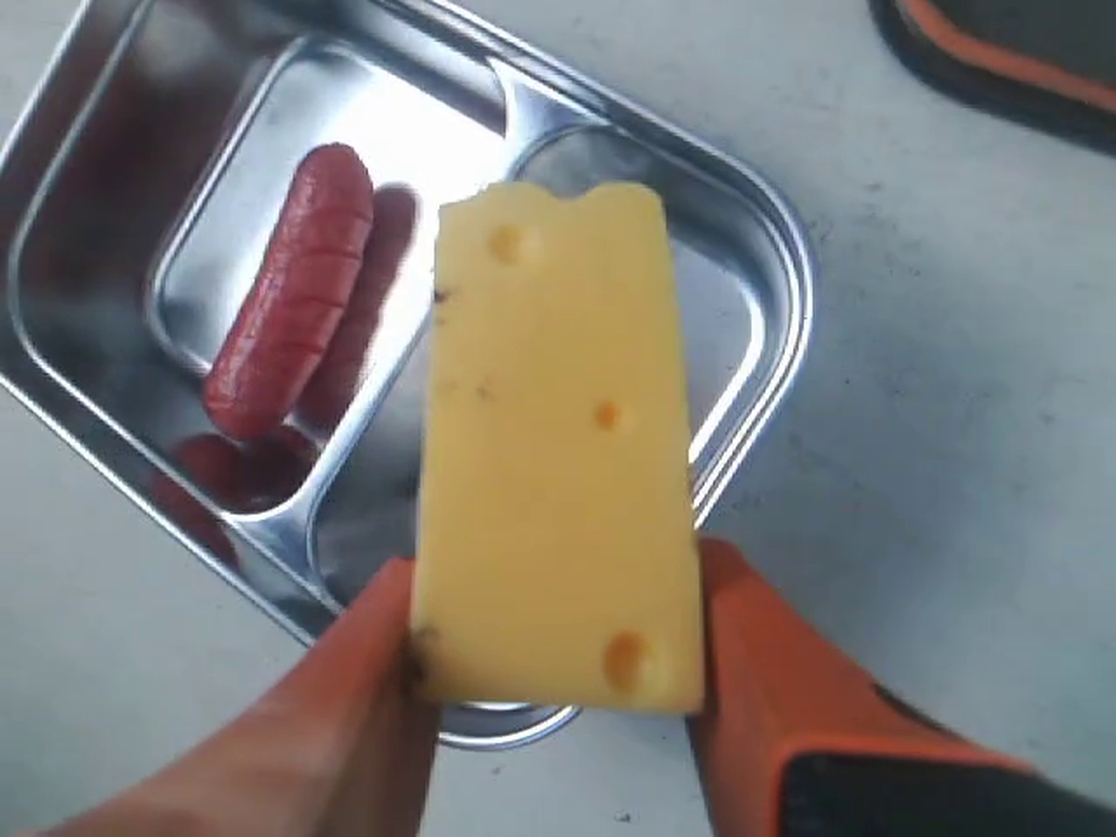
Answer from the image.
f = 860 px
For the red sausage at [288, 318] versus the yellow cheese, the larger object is the red sausage.
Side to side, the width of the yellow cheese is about 3.1 centimetres.
